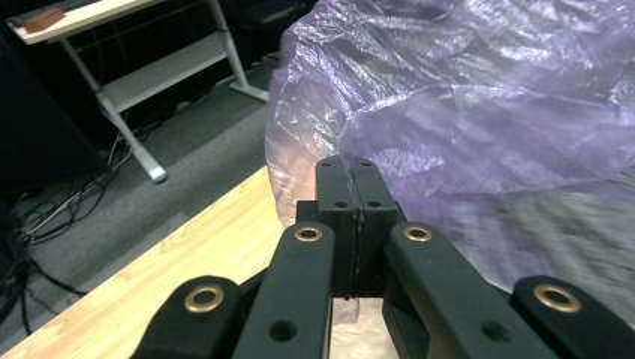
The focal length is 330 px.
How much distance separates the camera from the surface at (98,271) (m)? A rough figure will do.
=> About 1.24 m.
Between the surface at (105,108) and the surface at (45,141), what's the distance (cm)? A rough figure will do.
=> About 32 cm.
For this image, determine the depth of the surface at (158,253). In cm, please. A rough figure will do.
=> About 39 cm.
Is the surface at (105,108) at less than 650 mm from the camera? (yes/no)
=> No.
